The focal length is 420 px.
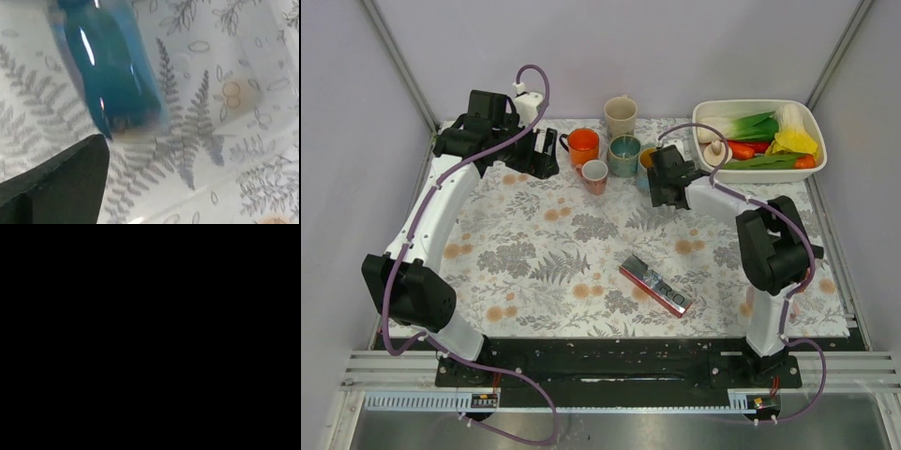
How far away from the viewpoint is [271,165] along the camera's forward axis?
215 millimetres

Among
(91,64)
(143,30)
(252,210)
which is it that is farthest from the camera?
(252,210)

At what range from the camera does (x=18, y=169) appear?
21.1 centimetres

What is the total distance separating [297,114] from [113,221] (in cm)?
11.0

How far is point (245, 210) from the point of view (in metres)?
0.22

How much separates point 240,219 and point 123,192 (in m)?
0.06

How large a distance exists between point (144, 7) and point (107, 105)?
104 millimetres

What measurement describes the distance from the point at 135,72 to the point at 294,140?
138mm

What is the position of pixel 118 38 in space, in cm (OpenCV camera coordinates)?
(-0.7, -1.7, 9.7)

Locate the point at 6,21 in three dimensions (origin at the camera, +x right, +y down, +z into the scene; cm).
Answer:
(-6.4, -4.1, 19.6)

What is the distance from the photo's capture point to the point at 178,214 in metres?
0.22

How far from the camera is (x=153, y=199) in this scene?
21.7cm

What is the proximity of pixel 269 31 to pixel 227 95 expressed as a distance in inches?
1.52

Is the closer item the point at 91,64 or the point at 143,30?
the point at 91,64

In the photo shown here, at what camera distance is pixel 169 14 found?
19.8 cm

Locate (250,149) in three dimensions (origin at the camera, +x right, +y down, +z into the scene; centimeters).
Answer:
(5.3, 2.0, 21.3)

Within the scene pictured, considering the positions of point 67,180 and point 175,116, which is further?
point 175,116

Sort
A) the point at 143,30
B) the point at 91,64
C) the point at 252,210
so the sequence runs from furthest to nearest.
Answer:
the point at 252,210 > the point at 143,30 > the point at 91,64

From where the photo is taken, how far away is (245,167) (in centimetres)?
21.5

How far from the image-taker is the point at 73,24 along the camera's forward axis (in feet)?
0.30

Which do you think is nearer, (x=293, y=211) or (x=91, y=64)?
(x=91, y=64)

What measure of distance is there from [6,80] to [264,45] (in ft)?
0.41

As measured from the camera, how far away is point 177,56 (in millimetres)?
202
